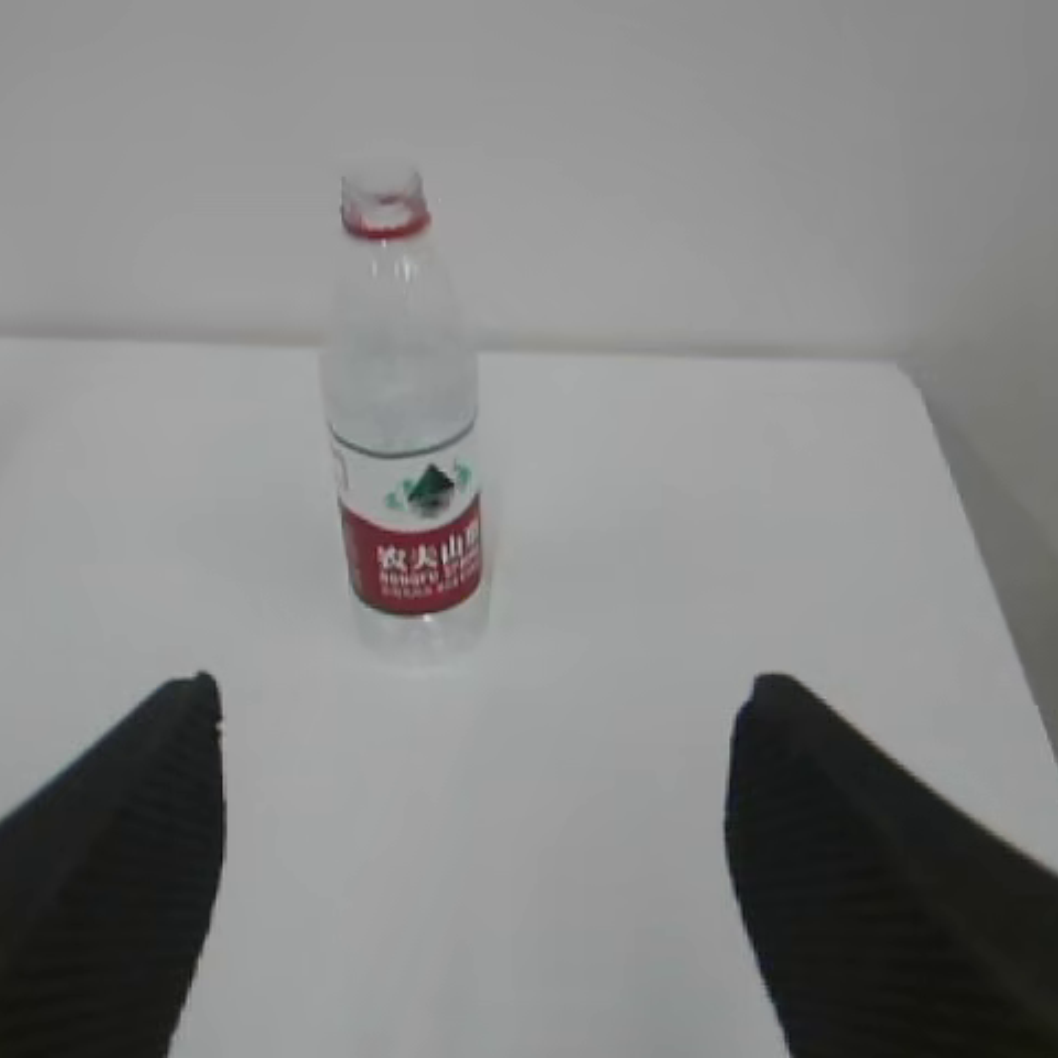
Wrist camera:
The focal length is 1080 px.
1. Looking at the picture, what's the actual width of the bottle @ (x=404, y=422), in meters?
0.061
